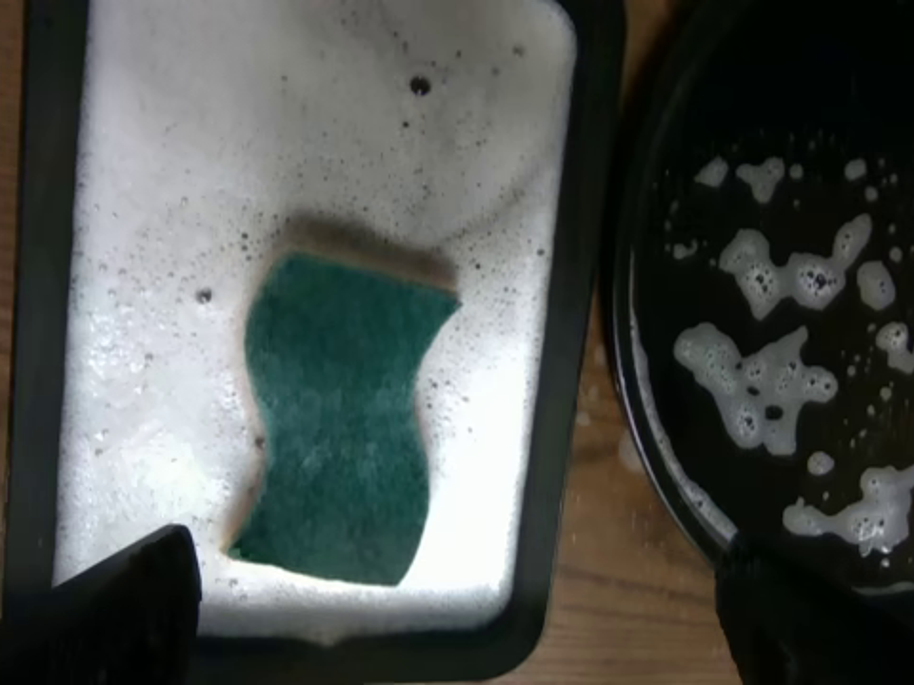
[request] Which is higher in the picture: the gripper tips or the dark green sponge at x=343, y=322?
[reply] The dark green sponge at x=343, y=322
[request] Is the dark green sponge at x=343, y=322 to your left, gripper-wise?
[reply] Yes
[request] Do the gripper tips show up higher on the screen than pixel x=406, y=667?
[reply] Yes
